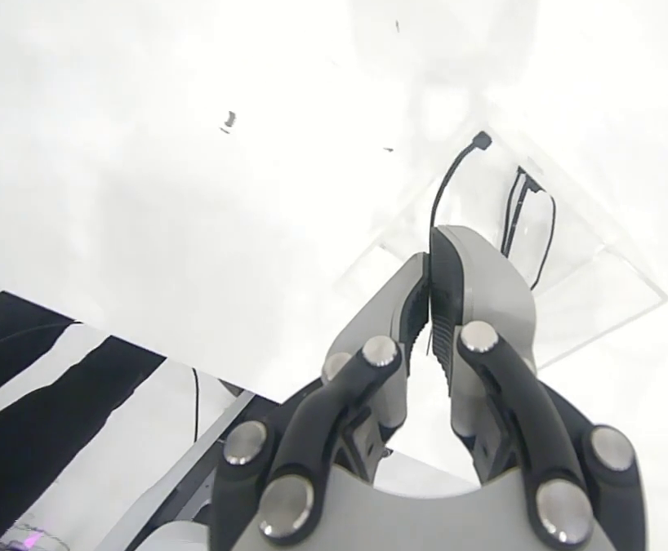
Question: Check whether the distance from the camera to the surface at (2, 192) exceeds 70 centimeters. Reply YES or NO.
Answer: NO.

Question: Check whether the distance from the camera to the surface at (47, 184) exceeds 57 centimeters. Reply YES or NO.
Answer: NO.

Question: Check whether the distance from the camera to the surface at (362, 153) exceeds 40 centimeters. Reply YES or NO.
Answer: NO.

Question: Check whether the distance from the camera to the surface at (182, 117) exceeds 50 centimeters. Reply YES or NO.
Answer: NO.

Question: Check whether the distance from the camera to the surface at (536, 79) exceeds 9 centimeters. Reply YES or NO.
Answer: YES.

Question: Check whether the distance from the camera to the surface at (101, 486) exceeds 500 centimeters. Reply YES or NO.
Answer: NO.

